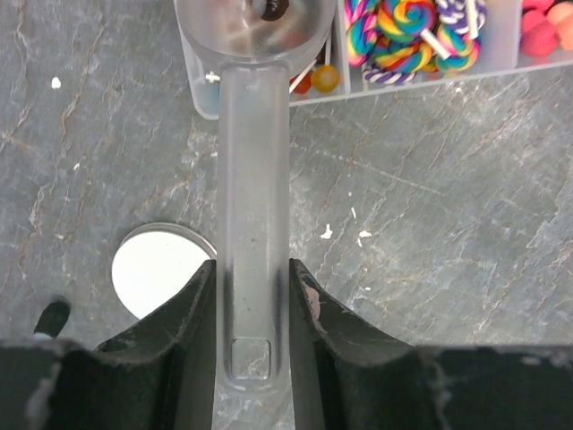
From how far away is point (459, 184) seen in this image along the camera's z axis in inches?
9.83

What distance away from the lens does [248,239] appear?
13.1cm

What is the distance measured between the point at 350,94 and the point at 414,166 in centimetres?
6.1

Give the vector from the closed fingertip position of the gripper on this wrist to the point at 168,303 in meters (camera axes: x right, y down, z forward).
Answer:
(-0.017, 0.003, -0.052)

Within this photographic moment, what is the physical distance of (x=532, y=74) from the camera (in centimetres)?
22.5

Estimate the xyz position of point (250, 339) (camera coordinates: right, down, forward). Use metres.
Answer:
(-0.012, 0.040, 0.125)

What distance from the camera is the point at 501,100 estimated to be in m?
0.231

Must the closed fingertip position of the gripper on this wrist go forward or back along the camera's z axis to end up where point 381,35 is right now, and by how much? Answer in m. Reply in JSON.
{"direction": "forward", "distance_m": 0.046}

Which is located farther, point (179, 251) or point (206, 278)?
point (179, 251)

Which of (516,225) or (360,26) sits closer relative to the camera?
(360,26)

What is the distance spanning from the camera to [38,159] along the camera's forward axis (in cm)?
25.8

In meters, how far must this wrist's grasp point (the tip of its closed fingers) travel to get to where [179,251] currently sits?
0.132

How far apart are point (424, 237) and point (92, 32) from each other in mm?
247

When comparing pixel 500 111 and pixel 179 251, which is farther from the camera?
pixel 179 251

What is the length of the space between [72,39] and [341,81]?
6.55 inches

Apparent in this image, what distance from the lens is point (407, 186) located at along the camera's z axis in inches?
9.91

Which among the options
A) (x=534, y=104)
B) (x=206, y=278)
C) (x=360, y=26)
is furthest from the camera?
(x=534, y=104)

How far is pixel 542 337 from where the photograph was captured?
286mm

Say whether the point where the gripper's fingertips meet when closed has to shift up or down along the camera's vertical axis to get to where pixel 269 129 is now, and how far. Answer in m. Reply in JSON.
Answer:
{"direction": "up", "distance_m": 0.049}

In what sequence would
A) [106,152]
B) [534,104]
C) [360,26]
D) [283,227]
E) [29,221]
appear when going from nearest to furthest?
[283,227]
[360,26]
[534,104]
[106,152]
[29,221]

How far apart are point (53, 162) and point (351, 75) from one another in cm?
20.7

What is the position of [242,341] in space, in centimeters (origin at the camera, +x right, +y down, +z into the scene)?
(-1.5, 4.1, 12.4)

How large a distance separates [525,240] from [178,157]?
0.232 metres

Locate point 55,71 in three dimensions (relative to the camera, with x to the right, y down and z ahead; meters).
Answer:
(-0.148, -0.092, 0.236)

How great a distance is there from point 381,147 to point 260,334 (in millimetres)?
158

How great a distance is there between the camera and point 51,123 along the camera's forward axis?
0.815ft

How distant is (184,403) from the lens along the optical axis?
0.065 m
